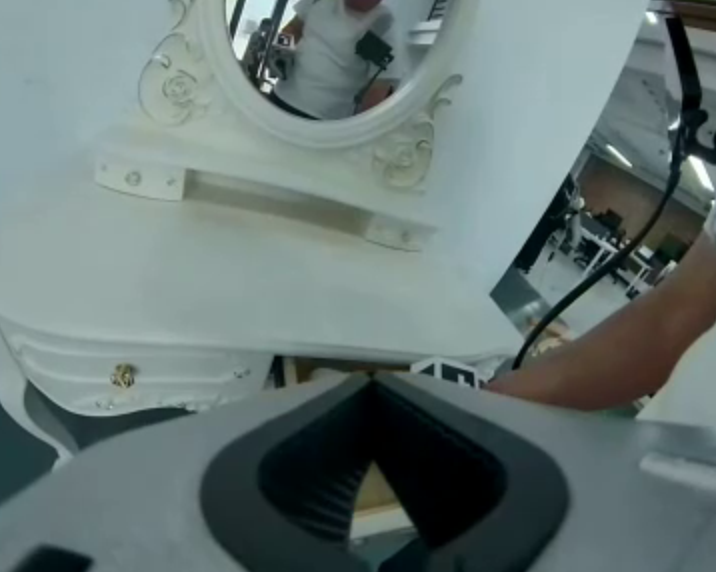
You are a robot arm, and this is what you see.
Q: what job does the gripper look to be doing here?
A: It seems to be working at a drawer, probably opening or closing it.
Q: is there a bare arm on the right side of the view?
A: Yes, a bare arm reaches in from the right.
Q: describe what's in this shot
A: A gripper is held up to an ornate white piece of furniture with a mirror, with a person's arm at the right and an office-like room behind.
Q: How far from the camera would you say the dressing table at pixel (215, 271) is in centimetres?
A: Depth: 41.9 centimeters.
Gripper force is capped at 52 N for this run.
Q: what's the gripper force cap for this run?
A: The gripper force cap is 52 N.
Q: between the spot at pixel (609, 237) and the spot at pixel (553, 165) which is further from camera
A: The spot at pixel (609, 237), I'd say.
